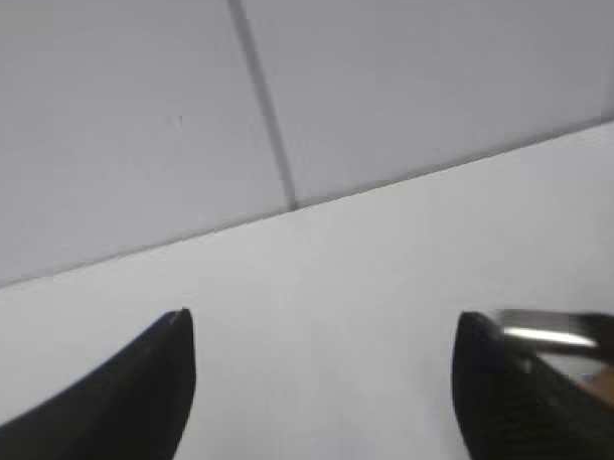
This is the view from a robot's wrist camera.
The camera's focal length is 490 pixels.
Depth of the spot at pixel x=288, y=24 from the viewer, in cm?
Looking through the camera, the spot at pixel x=288, y=24 is about 43.1 cm away.
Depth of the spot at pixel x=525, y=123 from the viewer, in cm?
Looking through the camera, the spot at pixel x=525, y=123 is about 58.7 cm away.
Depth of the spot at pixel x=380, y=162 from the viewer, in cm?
Looking through the camera, the spot at pixel x=380, y=162 is about 55.8 cm away.
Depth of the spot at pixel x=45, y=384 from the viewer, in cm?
Looking through the camera, the spot at pixel x=45, y=384 is about 39.3 cm away.
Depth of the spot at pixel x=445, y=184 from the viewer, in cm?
Looking through the camera, the spot at pixel x=445, y=184 is about 56.0 cm away.
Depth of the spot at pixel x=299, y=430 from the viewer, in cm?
Looking through the camera, the spot at pixel x=299, y=430 is about 32.9 cm away.
